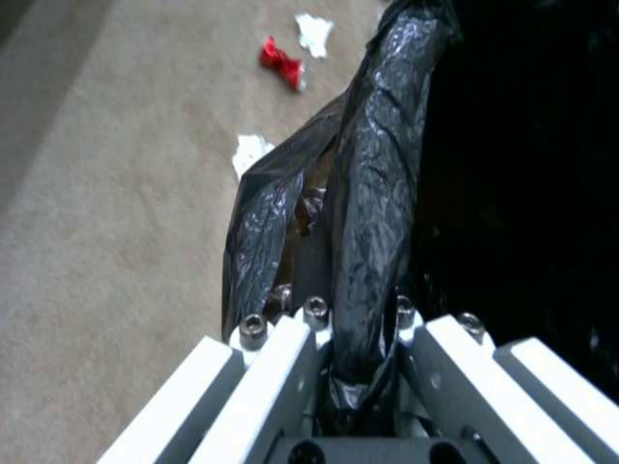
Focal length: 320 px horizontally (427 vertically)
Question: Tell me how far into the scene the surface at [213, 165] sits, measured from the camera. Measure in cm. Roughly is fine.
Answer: 62cm.

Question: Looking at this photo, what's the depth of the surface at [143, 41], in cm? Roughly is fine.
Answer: 71cm.

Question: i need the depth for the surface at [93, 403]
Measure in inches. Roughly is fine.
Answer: 17in.

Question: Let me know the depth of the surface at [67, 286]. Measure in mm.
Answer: 487mm.

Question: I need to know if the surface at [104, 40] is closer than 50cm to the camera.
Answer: Nope.

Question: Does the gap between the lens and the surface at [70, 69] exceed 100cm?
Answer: Nope.

